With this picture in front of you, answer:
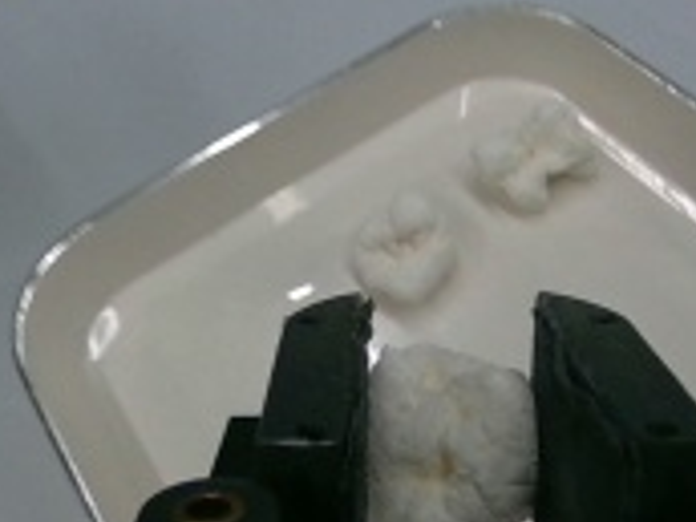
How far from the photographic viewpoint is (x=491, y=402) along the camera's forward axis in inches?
3.42

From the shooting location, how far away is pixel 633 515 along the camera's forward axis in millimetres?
70

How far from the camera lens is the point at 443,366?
0.092 m

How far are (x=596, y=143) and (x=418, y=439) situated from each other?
0.142m

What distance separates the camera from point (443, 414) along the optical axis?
8.6 cm

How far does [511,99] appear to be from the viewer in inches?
8.79

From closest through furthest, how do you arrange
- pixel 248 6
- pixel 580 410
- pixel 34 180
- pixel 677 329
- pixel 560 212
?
pixel 580 410
pixel 677 329
pixel 560 212
pixel 34 180
pixel 248 6

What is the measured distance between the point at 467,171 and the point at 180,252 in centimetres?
7.1

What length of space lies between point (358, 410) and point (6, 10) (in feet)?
0.846

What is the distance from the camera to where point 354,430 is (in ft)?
0.262

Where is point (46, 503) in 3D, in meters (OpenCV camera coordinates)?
(-0.062, 0.051, 0.181)

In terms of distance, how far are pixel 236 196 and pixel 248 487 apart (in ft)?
0.487

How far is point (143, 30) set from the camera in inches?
10.79

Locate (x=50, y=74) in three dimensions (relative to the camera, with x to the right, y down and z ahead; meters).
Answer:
(-0.089, -0.055, 0.269)

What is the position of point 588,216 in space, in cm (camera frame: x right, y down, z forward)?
(5.4, -1.0, 19.6)

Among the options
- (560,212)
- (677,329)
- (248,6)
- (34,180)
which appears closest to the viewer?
(677,329)

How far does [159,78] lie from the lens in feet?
0.848

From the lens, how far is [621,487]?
0.233 feet

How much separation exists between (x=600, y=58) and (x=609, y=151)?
21mm

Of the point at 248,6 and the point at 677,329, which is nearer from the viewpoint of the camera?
the point at 677,329

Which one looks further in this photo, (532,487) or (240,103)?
(240,103)

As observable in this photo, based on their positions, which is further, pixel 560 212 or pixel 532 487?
pixel 560 212
